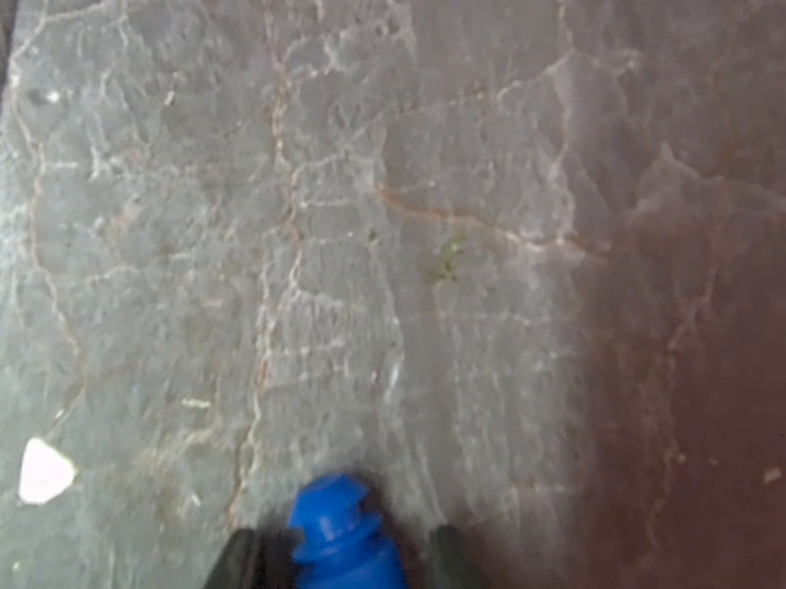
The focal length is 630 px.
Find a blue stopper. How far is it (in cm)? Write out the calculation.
Location: (348, 582)
Endpoints: (297, 584), (395, 552)
Size in pixels = sqrt((395 - 297)^2 + (584 - 552)^2) = 103 px
Real size ≈ 1.5 cm
Depth = focal length * real size / size in pixels = 630 * 1.5 / 103 = 9.2 cm
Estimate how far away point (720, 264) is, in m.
0.11
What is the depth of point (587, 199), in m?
0.11
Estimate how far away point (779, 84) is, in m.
0.12
